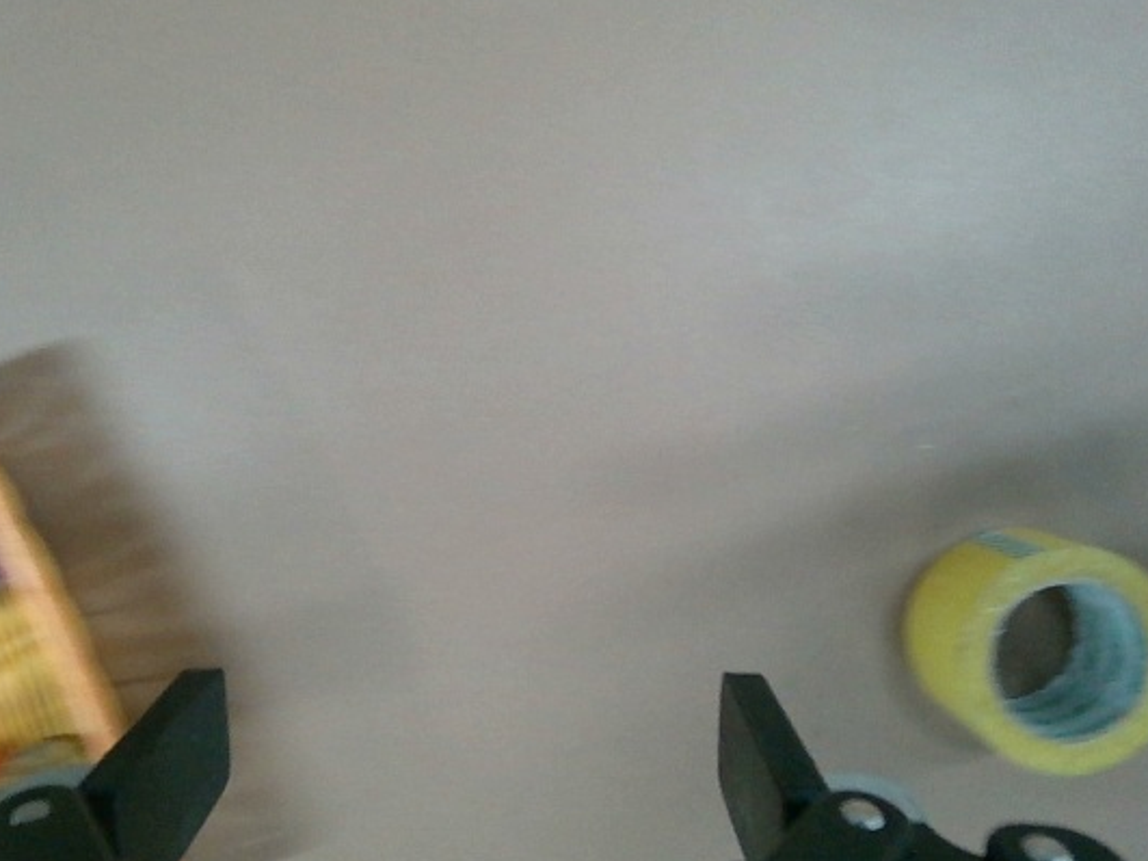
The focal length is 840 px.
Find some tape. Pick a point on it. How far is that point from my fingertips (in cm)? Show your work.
Where the fingertips would meet: at (473, 722), depth ≈ 16.4 cm
Tape: at (1108, 704), depth ≈ 40.3 cm
Forward = object depth - fingertip depth = 40.3 - 16.4 = 23.9 cm
Right of the fingertips ≈ 29.3 cm
Down from the fingertips ≈ 8.3 cm
Straight-line distance = √(forward² + right² + down²) = √(23.9² + 29.3² + 8.3²) = 38.7 cm
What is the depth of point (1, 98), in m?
0.412
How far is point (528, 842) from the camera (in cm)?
43.7
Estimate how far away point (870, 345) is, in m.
0.431
